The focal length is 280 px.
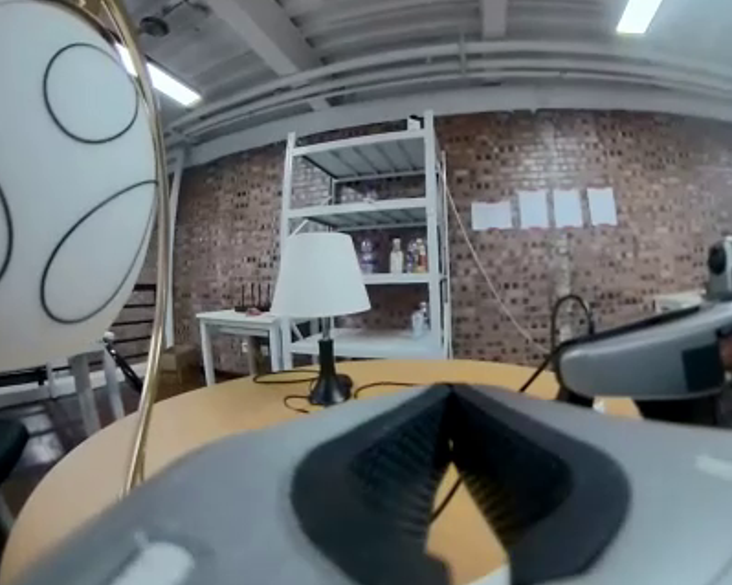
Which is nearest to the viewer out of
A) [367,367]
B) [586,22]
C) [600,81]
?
[367,367]

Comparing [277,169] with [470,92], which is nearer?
[470,92]

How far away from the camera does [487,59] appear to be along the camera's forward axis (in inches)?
50.10

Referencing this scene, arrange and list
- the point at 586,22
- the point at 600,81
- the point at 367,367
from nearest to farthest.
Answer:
the point at 367,367 → the point at 586,22 → the point at 600,81

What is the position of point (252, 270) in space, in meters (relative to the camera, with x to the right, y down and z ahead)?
(-0.951, -0.166, 2.312)

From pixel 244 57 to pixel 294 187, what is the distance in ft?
3.80

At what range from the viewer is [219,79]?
196.5cm

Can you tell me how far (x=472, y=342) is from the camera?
1775 mm

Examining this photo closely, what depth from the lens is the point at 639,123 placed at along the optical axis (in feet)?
3.80

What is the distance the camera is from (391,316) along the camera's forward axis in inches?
76.16

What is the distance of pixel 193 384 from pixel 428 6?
3.42 metres

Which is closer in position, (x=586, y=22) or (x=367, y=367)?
(x=367, y=367)

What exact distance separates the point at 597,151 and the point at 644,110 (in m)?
0.64

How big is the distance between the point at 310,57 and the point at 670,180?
2896mm

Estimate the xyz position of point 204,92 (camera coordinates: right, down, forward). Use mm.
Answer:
(-1627, -1768, 2114)

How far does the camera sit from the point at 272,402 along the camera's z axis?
0.58 meters

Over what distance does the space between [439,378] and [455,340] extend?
1.24m

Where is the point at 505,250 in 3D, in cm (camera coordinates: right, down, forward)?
(91.4, -26.6, 164.6)

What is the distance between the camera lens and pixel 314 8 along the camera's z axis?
1273mm

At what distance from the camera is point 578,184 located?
55.56 inches

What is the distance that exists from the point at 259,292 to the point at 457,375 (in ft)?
6.12

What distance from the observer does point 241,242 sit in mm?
2347
